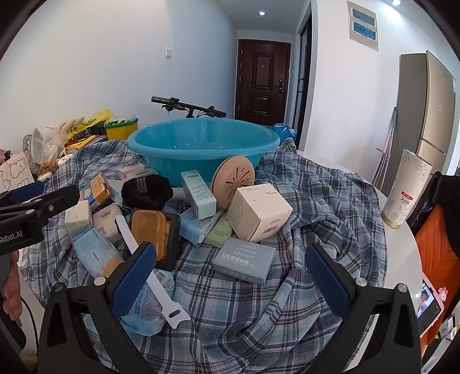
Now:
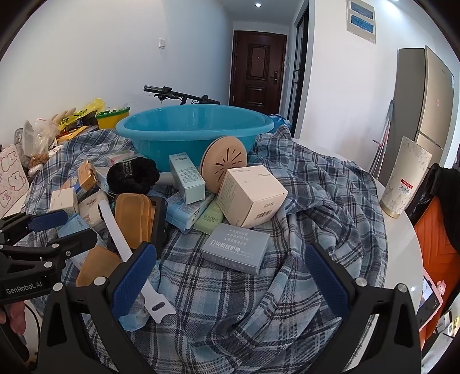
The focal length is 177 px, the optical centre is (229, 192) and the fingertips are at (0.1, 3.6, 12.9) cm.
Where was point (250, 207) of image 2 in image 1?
[257, 224]
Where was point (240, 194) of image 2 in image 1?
[249, 212]
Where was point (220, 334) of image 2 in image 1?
[230, 338]
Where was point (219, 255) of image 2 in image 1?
[229, 267]
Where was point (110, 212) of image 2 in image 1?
[127, 226]
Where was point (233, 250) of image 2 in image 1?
[241, 263]
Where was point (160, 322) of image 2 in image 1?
[176, 327]
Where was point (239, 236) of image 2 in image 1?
[247, 250]
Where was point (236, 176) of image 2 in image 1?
[245, 195]
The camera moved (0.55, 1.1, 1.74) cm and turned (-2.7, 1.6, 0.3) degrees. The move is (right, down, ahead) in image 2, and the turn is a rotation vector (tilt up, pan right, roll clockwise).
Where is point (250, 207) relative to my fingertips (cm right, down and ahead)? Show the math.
Match in image 1: (257, 224)
Lens distortion: small
Without the rotation = (257, 224) rotated by (2.7, -1.6, -0.3) degrees = (252, 215)
Disparity in y = 215 − 207 = 8 px, too small to triangulate
Depth ≈ 18.4 cm
Right of the camera = (x − centre x) × depth / focal length = (250 − 229) × 18.4 / 177 = 2.2 cm
Down from the camera = (y − centre y) × depth / focal length = (207 − 192) × 18.4 / 177 = 1.6 cm
From the fingertips = (right, down, depth) − fingertips = (2.2, 1.6, 18.4) − (0.1, 3.6, 12.9) = (2.1, -2.0, 5.5) cm
Between the fingers? no
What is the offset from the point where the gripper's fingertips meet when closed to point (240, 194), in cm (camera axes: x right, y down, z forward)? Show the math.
Match in image 1: (249, 212)
Lens distortion: small
Without the rotation = (249, 212) rotated by (2.7, -1.6, -0.3) degrees = (244, 203)
Disparity in y = 203 − 194 = 9 px, too small to triangulate
Depth ≈ 19.1 cm
Right of the camera = (x − centre x) × depth / focal length = (240 − 229) × 19.1 / 177 = 1.2 cm
Down from the camera = (y − centre y) × depth / focal length = (194 − 192) × 19.1 / 177 = 0.2 cm
From the fingertips = (right, down, depth) − fingertips = (1.2, 0.2, 19.1) − (0.1, 3.6, 12.9) = (1.1, -3.4, 6.2) cm
Between the fingers? no
